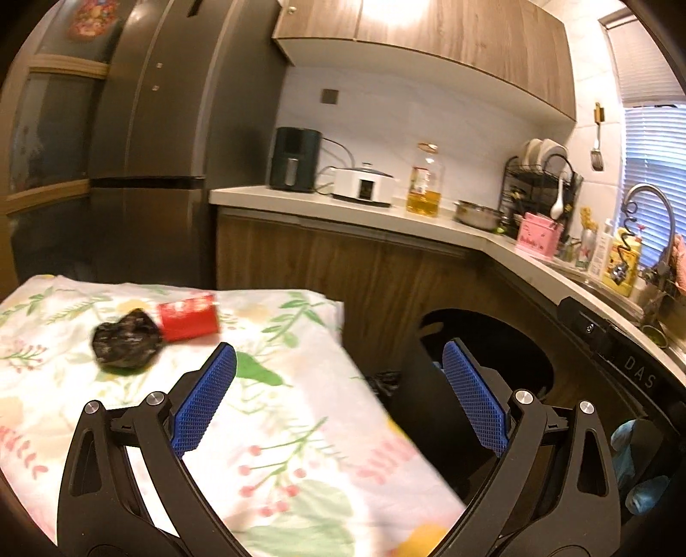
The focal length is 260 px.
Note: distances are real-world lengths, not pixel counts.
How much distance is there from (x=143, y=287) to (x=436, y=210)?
116.4 centimetres

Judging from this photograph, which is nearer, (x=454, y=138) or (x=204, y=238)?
(x=204, y=238)

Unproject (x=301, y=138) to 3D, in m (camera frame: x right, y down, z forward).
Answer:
(-0.177, -0.616, 1.073)

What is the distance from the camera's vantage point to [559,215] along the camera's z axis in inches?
32.60

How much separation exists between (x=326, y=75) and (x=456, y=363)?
155.6cm

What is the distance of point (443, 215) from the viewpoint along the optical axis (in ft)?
4.22

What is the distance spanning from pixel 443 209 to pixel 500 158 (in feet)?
1.65

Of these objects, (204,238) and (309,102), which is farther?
(309,102)

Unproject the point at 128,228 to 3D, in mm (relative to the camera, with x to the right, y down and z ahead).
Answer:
(-849, -179, 785)

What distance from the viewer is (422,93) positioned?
1.14 meters

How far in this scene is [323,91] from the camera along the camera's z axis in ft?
3.90

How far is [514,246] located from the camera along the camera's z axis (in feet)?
2.62

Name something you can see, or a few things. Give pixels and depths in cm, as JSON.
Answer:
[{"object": "red can", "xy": [187, 320], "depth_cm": 29.5}, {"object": "floral-cloth table", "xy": [274, 428], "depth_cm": 23.1}]

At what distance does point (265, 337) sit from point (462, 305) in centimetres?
78.3

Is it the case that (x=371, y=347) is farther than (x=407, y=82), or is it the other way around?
(x=407, y=82)

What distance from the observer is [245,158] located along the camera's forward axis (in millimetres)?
1047

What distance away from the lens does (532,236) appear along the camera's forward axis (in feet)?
2.42

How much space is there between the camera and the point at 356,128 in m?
1.25
